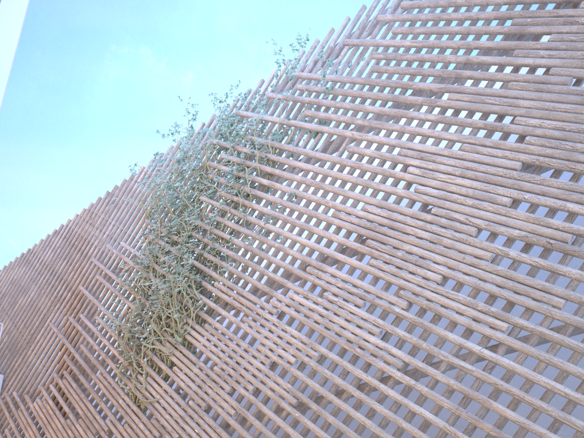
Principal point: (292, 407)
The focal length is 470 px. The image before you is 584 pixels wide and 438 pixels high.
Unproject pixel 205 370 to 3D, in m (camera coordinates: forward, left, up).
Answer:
(2.62, 0.48, 0.20)

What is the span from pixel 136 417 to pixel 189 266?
40.5 inches

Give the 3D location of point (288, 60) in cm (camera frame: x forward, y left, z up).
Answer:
(316, 2, 234)

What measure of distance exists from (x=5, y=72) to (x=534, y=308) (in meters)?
1.75

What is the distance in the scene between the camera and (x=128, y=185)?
3934 mm

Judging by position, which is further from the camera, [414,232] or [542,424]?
[542,424]

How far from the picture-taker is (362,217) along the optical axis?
2319mm

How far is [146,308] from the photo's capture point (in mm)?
3030

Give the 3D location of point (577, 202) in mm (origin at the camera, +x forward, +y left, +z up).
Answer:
(1767, -1075, 772)

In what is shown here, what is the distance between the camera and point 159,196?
130 inches

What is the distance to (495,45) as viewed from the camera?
2.17m

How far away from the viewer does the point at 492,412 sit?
2.90 meters

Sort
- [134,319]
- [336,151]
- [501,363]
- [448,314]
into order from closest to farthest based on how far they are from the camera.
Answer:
1. [501,363]
2. [448,314]
3. [336,151]
4. [134,319]

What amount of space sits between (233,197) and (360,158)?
845 mm

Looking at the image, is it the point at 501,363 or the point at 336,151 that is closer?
the point at 501,363

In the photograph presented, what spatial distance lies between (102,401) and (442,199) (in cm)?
235

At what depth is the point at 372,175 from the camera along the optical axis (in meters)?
2.44

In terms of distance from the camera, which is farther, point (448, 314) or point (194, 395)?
point (194, 395)

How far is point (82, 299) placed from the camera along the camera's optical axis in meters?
3.77

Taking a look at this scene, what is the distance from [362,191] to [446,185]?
500mm

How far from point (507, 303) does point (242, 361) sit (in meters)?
1.29

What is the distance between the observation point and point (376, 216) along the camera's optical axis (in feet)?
7.43

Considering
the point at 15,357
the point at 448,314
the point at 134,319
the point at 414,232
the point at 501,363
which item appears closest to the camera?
the point at 501,363
